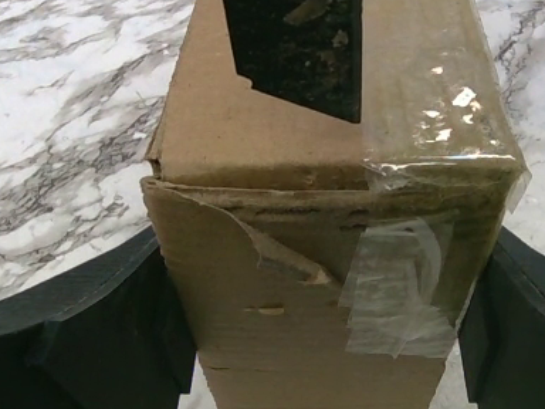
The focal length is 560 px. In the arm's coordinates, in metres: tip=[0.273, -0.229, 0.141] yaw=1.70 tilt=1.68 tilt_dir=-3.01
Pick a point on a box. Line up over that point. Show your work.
Box: at (327, 243)
Going straight down, the gripper lands at: (335, 407)
Gap right in the image: about 0.001 m
Gap up in the image: about -0.037 m (measured in the arm's xy plane; from this camera angle, the point appears above the landing spot)
Image right, in the arm's axes = (cos(yaw), sin(yaw)) = (cos(1.70), sin(1.70)) = (-0.129, 0.992)
Image up, in the arm's axes = (-sin(yaw), cos(yaw)) = (-0.992, -0.129)
Move = gap right * image right + gap up * image up = 0.001 * (-0.129, 0.992) + (-0.037) * (-0.992, -0.129) = (0.037, 0.006) m
Target = tip + move = (0.273, -0.229) + (0.037, 0.006) = (0.310, -0.223) m
Distance to move = sqrt(0.037^2 + 0.006^2) = 0.037 m
Lined up to begin with (within 0.02 m)? 0.037 >= 0.02, so no
